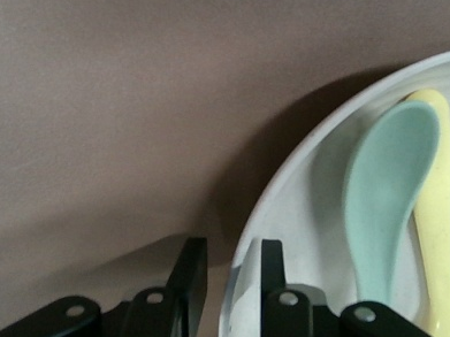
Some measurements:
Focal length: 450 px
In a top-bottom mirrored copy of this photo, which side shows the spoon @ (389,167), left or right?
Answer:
right
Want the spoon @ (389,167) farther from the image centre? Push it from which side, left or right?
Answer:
left
